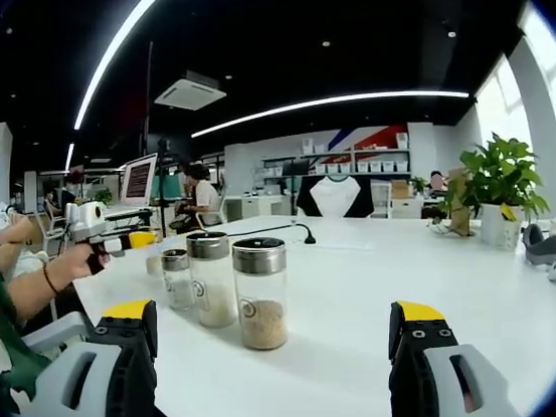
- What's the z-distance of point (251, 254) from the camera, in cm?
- 18.4 cm.
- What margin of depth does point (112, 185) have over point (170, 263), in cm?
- 456.1 cm.
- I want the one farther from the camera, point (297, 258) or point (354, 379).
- Point (297, 258).
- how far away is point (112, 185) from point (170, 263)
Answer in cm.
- 660.5 cm.
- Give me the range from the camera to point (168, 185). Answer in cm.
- 190.1 cm.
